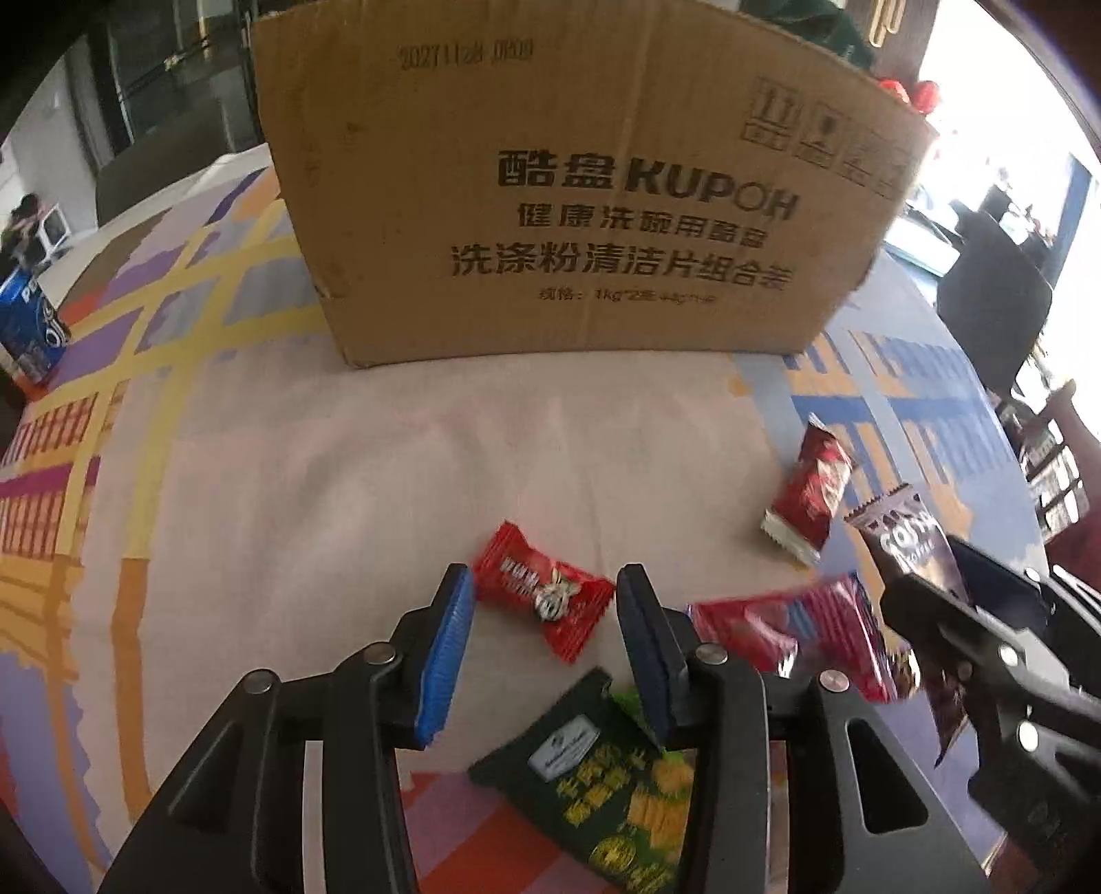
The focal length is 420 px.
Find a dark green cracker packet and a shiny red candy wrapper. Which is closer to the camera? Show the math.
Dark green cracker packet: at (583, 774), depth ≈ 9.7 cm
Shiny red candy wrapper: at (514, 575), depth ≈ 12.7 cm
Depths: 9.7 < 12.7
Answer: dark green cracker packet
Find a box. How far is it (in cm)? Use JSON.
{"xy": [517, 175], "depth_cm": 10.0}
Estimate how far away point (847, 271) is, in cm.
13.4
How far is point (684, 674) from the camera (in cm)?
7.2
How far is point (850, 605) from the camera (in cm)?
11.8
